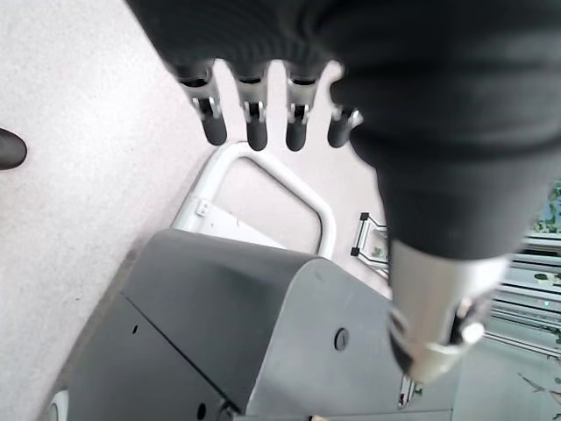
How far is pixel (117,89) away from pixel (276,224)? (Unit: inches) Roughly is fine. 19 in.
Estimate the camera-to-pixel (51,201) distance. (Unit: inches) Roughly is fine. 18 in.
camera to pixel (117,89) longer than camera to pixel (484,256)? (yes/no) Yes.
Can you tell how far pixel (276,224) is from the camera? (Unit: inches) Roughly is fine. 32 in.
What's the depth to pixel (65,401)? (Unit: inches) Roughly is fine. 17 in.
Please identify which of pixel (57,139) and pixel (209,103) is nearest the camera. Pixel (209,103).
